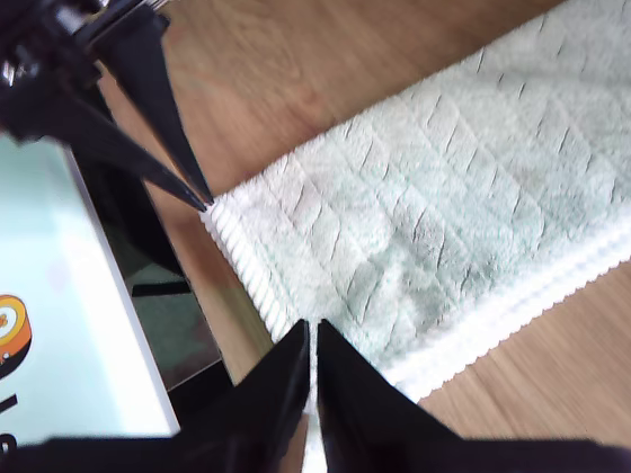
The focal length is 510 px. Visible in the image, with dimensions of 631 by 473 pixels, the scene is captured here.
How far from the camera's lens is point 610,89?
27.2 cm

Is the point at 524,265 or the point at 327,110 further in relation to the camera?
the point at 327,110

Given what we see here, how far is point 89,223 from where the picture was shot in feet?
0.951

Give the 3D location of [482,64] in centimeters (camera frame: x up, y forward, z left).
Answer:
(9.7, 29.0, -9.5)

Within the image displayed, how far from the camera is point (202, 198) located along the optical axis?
244mm

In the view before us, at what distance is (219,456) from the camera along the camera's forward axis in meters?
0.055

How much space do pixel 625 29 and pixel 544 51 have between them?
0.146 feet

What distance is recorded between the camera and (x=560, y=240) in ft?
0.756

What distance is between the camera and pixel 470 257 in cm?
23.3

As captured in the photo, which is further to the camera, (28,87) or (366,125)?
(366,125)

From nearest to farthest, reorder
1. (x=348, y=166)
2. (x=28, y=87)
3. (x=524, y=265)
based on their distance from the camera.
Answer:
(x=28, y=87) → (x=524, y=265) → (x=348, y=166)

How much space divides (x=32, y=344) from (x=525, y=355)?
0.230 meters

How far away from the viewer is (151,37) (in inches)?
8.02

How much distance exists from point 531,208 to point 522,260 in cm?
2.7

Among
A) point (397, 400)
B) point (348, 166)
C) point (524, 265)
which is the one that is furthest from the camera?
point (348, 166)

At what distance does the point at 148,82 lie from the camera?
21.1cm

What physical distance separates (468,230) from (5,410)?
9.10 inches

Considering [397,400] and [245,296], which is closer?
[397,400]

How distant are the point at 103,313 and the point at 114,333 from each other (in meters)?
0.014

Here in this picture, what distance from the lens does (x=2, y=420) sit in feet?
0.767

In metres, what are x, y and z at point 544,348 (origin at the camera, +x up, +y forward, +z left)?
(-0.046, 0.211, -0.093)

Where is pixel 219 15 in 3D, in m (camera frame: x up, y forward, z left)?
(0.159, 0.364, 0.069)

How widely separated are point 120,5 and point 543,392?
0.227 metres
